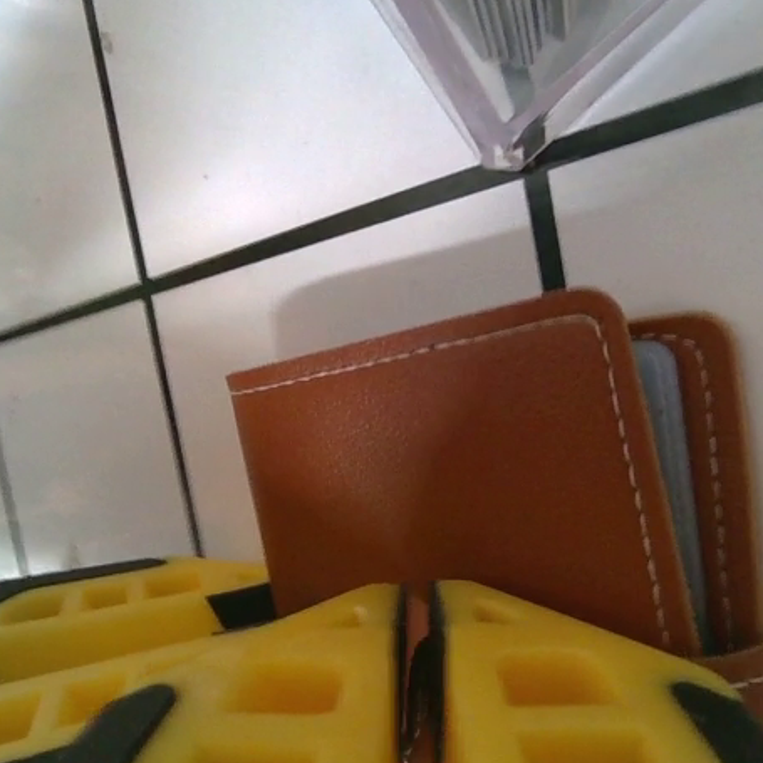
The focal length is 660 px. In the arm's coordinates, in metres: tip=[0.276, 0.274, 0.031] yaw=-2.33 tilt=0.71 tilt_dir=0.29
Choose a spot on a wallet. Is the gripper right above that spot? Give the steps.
Wallet: pixel (472, 448)
Spot straight below the gripper: (438, 605)
Gap right in the image ≈ 0.006 m
Gap up in the image ≈ 0.025 m
Image right, in the arm's axes = (cos(yaw), sin(yaw)) = (cos(-2.33), sin(-2.33)) = (-0.688, -0.725)
Image up, in the arm's axes = (-sin(yaw), cos(yaw)) = (0.725, -0.688)
Move = gap right × image right + gap up × image up = 0.006 × (-0.688, -0.725) + 0.025 × (0.725, -0.688) = (0.014, -0.022) m
Target = tip + move = (0.276, 0.274) + (0.014, -0.022) = (0.290, 0.252) m
Distance to move = √(0.014² + (-0.022)²) = 0.026 m
Lined up (within 0.02 m)? 0.026 ≥ 0.02, so no
